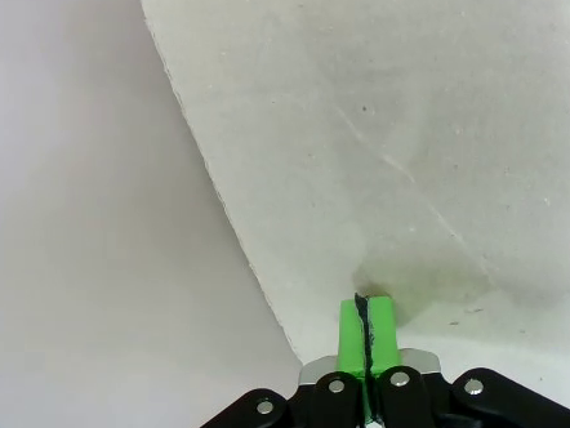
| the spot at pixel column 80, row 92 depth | 7.7 in |
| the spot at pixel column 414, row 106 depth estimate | 4.1 in |
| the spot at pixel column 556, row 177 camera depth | 3.9 in |
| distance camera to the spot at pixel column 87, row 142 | 8.2 in |
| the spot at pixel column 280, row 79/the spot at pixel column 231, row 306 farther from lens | the spot at pixel column 231, row 306 |
